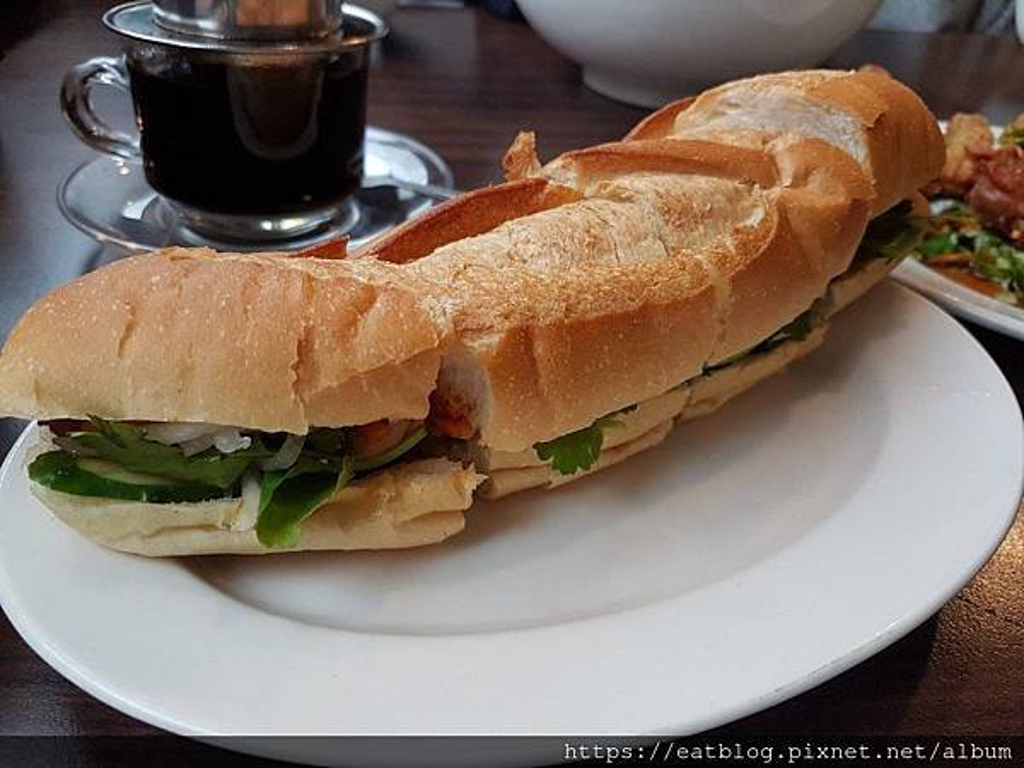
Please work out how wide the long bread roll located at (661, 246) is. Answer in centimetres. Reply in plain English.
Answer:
The long bread roll located at (661, 246) measures 6.5 cm across.
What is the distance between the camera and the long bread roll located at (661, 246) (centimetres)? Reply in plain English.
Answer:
Relative to the camera, the long bread roll located at (661, 246) sits at a depth of 41.5 cm.
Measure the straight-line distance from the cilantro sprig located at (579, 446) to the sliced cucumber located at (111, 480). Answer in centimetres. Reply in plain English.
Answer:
The actual distance between the cilantro sprig located at (579, 446) and the sliced cucumber located at (111, 480) is close to 11.7 cm.
